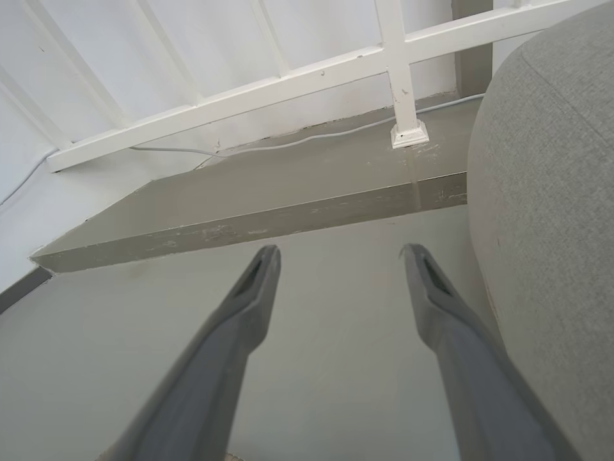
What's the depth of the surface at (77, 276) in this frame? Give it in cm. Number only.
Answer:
85.5
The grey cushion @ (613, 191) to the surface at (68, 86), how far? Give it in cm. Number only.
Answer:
99.4
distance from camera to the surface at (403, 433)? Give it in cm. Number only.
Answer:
35.0
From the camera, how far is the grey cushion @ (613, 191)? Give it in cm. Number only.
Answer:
12.7
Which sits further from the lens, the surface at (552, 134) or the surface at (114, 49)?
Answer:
surface at (114, 49)
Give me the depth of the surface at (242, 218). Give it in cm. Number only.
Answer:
65.2
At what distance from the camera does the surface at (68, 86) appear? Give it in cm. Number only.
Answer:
75.4
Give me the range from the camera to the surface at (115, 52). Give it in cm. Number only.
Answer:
79.5
